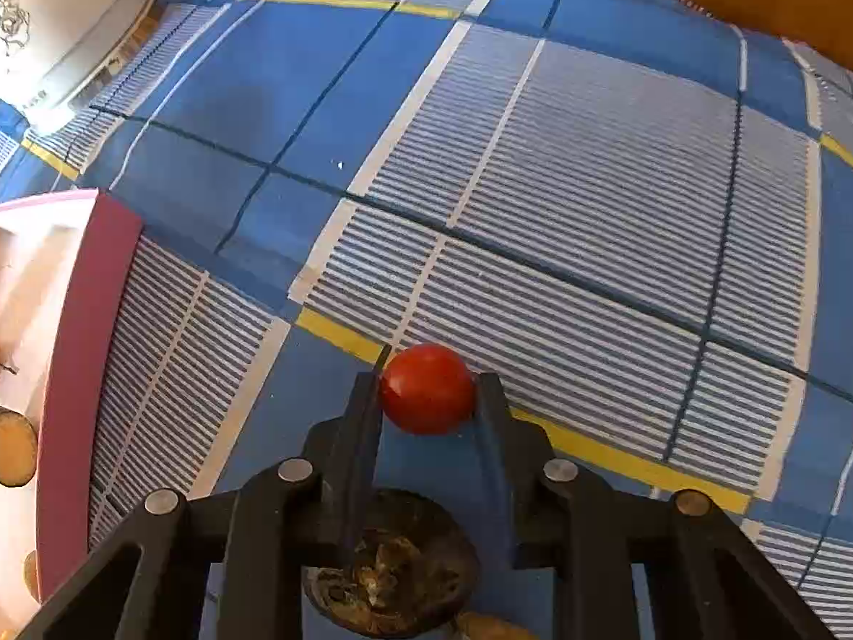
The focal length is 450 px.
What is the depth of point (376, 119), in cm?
17.4
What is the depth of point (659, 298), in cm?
12.9
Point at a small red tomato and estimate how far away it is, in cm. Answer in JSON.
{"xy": [425, 386], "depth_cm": 11.2}
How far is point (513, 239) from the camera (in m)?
0.145
